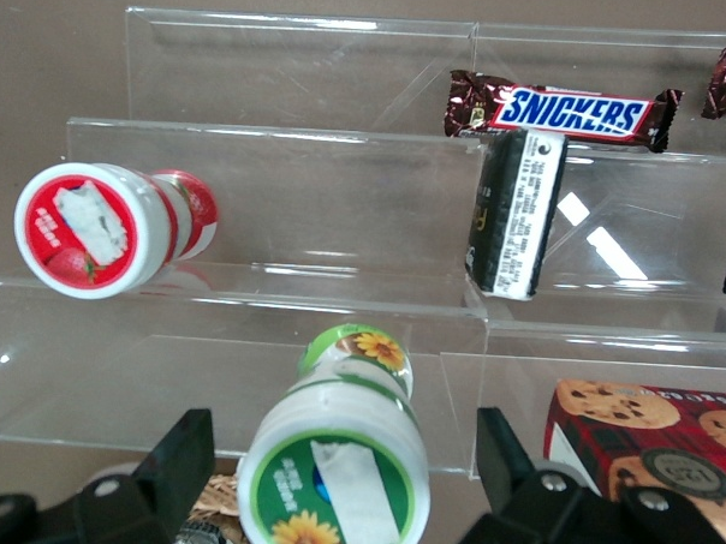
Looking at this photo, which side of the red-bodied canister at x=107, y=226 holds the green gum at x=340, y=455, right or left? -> Right
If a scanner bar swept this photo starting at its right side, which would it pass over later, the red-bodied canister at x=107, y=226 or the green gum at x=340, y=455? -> The red-bodied canister
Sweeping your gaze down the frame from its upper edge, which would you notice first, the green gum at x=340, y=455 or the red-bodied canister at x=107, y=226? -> The red-bodied canister
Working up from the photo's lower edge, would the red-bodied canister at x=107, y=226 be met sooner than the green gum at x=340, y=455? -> No
